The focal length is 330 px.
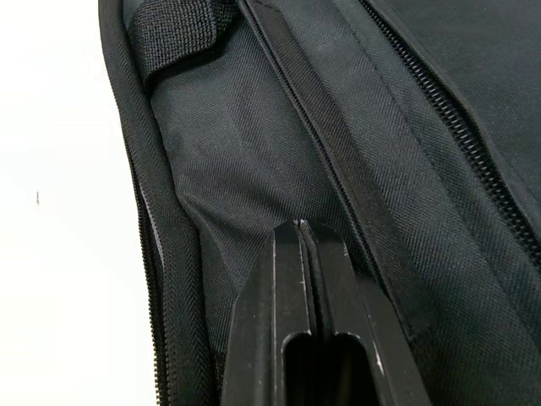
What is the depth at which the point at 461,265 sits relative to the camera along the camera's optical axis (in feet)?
0.27

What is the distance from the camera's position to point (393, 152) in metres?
0.09

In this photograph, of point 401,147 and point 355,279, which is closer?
point 355,279

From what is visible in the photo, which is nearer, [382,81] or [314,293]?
[314,293]

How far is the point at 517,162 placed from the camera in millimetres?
99

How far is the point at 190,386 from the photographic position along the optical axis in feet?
0.26

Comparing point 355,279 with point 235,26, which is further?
point 235,26

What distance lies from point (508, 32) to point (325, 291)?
13.3 cm

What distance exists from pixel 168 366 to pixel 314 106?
83mm

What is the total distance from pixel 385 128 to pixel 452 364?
0.211 ft

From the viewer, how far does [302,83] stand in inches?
4.24

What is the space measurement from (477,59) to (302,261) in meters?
0.11

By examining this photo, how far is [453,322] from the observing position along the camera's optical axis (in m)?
0.08

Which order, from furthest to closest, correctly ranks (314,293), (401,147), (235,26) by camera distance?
1. (235,26)
2. (401,147)
3. (314,293)

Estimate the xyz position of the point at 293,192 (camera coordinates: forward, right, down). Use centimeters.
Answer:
(10.3, 0.7, -0.3)

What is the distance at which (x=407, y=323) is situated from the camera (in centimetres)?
7.7

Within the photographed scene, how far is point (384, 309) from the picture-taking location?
6.4 centimetres

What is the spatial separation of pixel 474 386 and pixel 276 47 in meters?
0.11

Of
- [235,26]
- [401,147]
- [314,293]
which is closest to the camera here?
[314,293]

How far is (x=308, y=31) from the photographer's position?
120mm

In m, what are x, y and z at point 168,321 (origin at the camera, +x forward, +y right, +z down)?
(0.088, -0.027, 0.032)

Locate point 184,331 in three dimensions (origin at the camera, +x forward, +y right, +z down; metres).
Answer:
(0.087, -0.022, 0.035)
